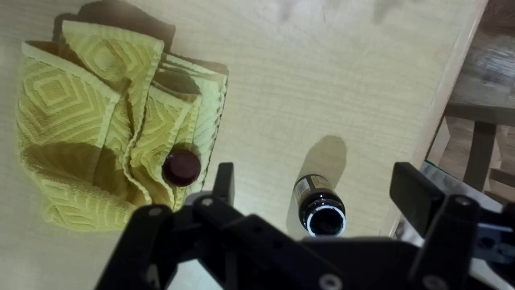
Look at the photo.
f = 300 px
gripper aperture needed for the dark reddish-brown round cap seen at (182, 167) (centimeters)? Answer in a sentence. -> The true width of the dark reddish-brown round cap seen at (182, 167) is 4.1 centimeters.
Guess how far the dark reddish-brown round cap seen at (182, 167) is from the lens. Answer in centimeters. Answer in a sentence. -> Along the camera's viewing axis, the dark reddish-brown round cap seen at (182, 167) is 32.8 centimeters out.
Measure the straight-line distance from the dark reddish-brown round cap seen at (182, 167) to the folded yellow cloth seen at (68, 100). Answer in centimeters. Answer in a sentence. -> distance from the dark reddish-brown round cap seen at (182, 167) to the folded yellow cloth seen at (68, 100) is roughly 13.1 centimeters
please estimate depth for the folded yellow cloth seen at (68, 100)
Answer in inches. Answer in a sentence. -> The depth of the folded yellow cloth seen at (68, 100) is 11.7 inches.
